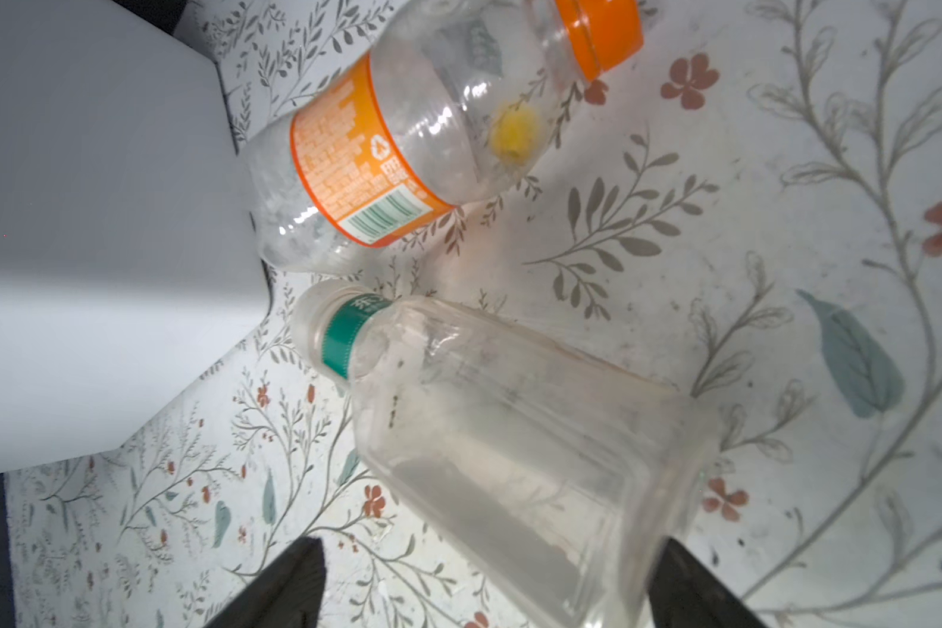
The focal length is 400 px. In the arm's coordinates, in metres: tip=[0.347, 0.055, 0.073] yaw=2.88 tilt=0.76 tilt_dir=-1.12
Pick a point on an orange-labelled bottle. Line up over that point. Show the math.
Orange-labelled bottle: pixel (393, 138)
Where the gripper would land: (570, 490)
Gap right in the image ~ -0.033 m
Gap up in the image ~ 0.106 m
Image right, in the arm's axes = (cos(yaw), sin(yaw)) = (cos(2.88), sin(2.88)) = (-0.966, 0.259)
Image up, in the arm's axes = (-sin(yaw), cos(yaw)) = (-0.259, -0.966)
Move = gap right * image right + gap up * image up = -0.033 * (-0.966, 0.259) + 0.106 * (-0.259, -0.966) = (0.004, -0.111) m
Goal = tip + move = (0.347, 0.055) + (0.004, -0.111) = (0.351, -0.056) m
Distance to move = sqrt(0.004**2 + (-0.111)**2) = 0.111 m
Already lined up (within 0.02 m)? 0.111 >= 0.02, so no
